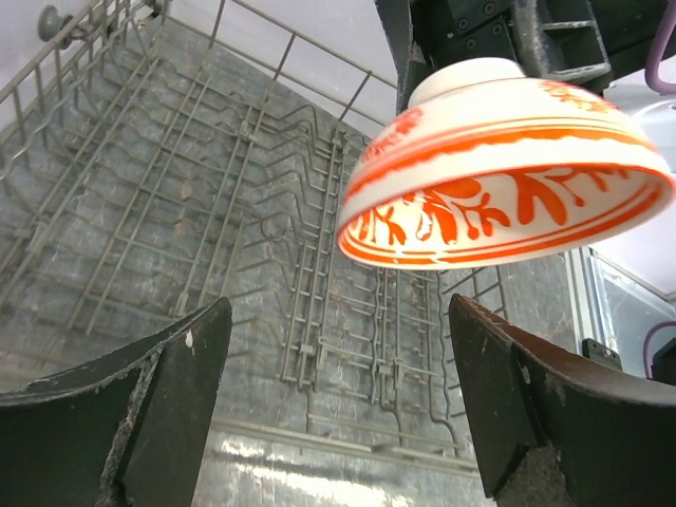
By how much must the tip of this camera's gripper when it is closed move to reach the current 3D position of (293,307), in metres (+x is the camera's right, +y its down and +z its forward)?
(-0.048, 0.033, 0.257)

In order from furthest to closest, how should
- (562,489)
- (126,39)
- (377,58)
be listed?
(377,58), (126,39), (562,489)

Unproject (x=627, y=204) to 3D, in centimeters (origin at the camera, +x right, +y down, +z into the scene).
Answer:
(9.9, -1.8, 14.3)

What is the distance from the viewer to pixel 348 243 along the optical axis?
6.67 inches

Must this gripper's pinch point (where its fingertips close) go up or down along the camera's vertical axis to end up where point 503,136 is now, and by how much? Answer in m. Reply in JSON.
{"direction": "up", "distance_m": 0.050}

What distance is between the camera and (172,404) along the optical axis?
0.099 meters

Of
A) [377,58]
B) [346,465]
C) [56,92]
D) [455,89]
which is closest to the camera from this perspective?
[455,89]

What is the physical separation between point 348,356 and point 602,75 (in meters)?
0.307

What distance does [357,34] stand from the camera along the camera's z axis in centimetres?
54.7

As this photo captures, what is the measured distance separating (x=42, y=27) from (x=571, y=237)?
0.414m

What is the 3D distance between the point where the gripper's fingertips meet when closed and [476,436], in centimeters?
6.1

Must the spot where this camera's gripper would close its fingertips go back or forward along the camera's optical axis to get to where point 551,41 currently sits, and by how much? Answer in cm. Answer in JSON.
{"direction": "forward", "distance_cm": 4.0}

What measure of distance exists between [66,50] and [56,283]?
8.19 inches

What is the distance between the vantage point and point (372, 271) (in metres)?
0.477

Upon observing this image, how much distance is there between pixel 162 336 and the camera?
0.107 m

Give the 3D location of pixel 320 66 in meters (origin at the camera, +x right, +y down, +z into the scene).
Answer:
(-0.034, -0.272, 0.593)

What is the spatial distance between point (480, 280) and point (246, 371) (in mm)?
344

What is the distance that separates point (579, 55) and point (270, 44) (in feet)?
1.594

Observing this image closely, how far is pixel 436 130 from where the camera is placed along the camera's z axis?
4.80 inches

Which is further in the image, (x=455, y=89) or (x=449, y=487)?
(x=449, y=487)

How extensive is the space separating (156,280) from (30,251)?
94mm

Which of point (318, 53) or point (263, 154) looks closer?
point (263, 154)

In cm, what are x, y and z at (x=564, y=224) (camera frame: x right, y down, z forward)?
(9.1, -1.3, 16.9)

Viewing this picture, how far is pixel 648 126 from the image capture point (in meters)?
0.280

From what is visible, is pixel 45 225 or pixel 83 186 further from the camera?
pixel 83 186

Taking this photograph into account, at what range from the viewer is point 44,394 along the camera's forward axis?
2.64 inches

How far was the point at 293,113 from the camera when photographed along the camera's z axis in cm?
54.0
